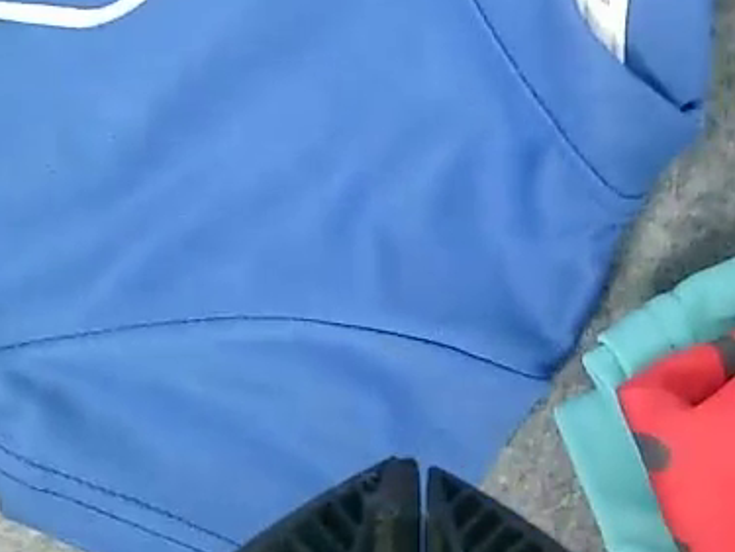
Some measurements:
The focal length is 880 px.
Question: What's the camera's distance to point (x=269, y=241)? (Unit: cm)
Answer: 20.8 centimetres

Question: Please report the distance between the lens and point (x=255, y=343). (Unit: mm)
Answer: 215 millimetres

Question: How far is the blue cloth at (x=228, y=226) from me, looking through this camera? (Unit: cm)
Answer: 20.9 centimetres

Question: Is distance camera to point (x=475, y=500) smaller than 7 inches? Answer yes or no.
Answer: Yes

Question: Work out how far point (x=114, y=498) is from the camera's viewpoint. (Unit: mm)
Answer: 229 millimetres

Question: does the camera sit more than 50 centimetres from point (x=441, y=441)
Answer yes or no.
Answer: No

